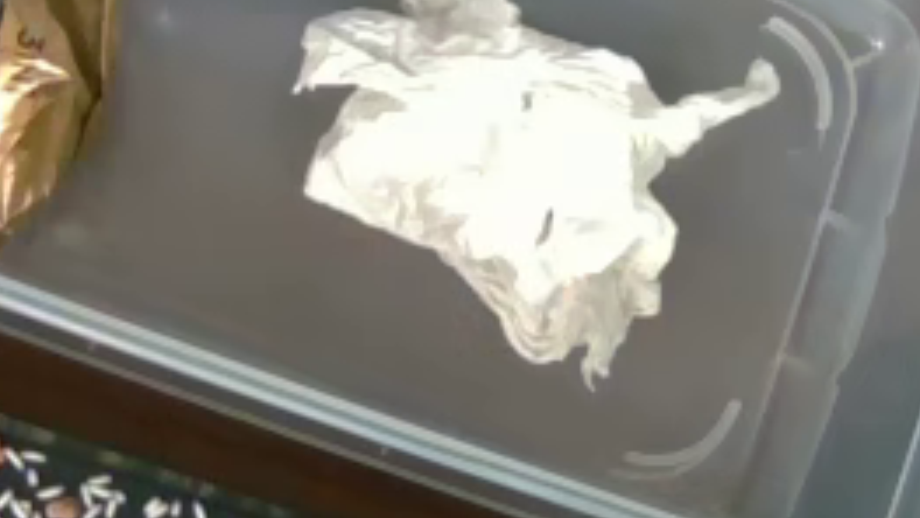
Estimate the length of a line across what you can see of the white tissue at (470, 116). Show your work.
Real span ≈ 11.0 cm
Endpoints: (310, 31), (675, 225)
Apparent span = sqrt((675 - 310)^2 + (225 - 31)^2) = 413 px
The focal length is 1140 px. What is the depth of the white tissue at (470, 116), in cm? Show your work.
Distance from the camera = focal length * real span / apparent span = 1140 * 11.0 / 413 = 30.4 cm
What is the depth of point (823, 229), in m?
0.358
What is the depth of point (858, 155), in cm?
36.1
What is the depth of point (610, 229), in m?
0.303
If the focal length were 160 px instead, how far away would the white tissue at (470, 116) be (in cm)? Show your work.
Distance from the camera = focal length * real span / apparent span = 160 * 11.0 / 413 = 4.3 cm
